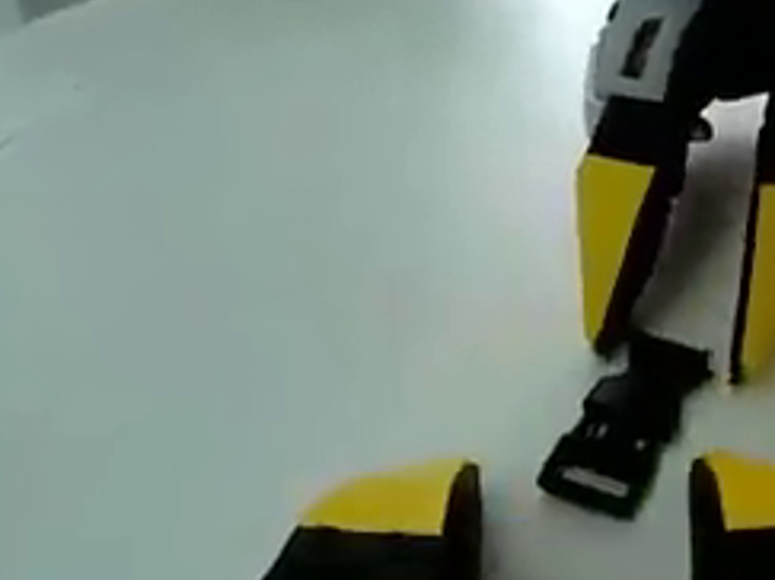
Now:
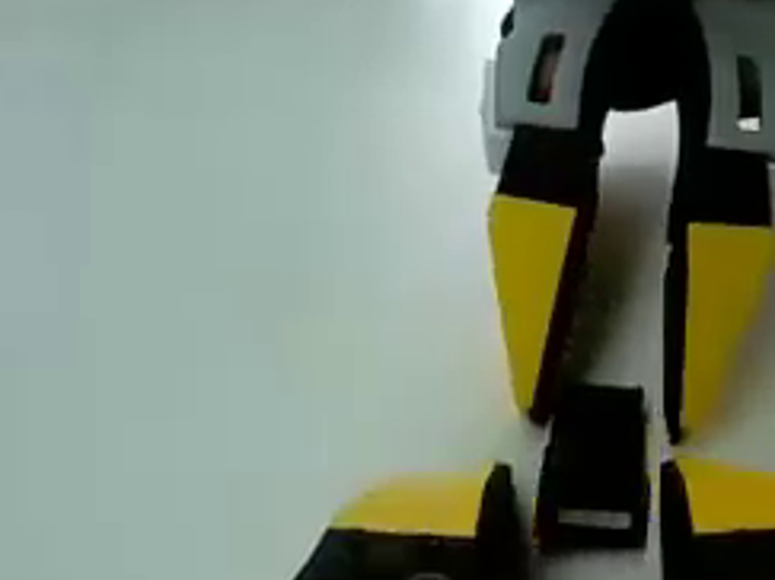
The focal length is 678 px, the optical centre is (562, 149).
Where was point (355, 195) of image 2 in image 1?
[451, 192]
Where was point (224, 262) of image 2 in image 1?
[328, 261]
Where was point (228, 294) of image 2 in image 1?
[335, 291]
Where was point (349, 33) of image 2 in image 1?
[422, 39]
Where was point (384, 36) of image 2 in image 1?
[458, 41]
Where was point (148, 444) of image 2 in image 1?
[267, 437]
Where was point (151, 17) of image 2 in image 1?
[220, 34]
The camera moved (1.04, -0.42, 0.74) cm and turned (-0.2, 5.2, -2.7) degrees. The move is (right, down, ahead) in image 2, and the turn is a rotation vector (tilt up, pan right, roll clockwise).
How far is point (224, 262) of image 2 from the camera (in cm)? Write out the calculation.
Match in image 1: (328, 261)
Lens distortion: too large to triangulate
Estimated depth ≈ 18.7 cm
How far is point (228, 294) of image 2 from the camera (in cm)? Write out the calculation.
Match in image 1: (335, 291)
Lens distortion: too large to triangulate
Estimated depth ≈ 17.3 cm
